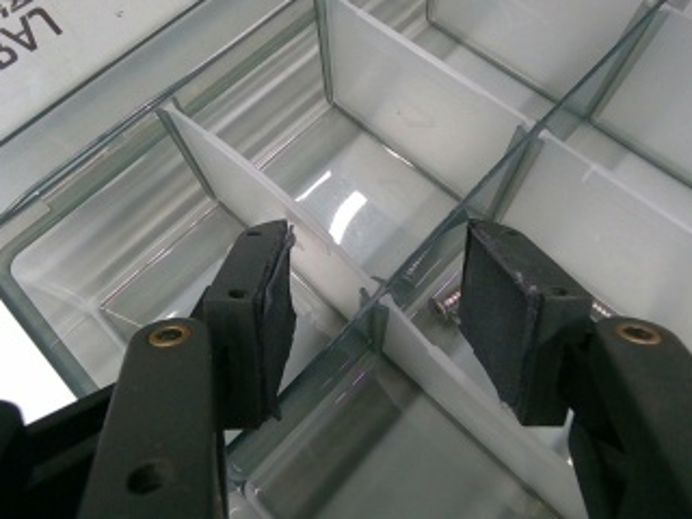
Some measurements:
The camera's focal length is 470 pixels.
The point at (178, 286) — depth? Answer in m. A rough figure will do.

approximately 0.13 m

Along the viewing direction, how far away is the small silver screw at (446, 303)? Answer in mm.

approximately 123 mm

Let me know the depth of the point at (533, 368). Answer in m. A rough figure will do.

approximately 0.07 m

